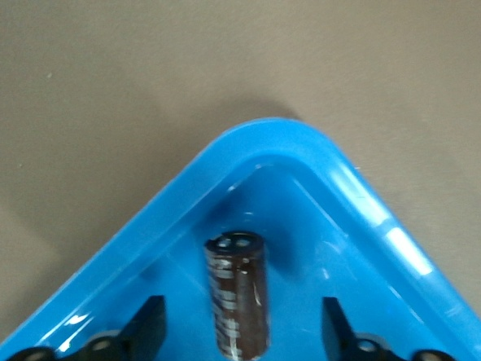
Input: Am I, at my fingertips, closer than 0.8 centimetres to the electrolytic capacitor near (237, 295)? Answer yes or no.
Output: No.
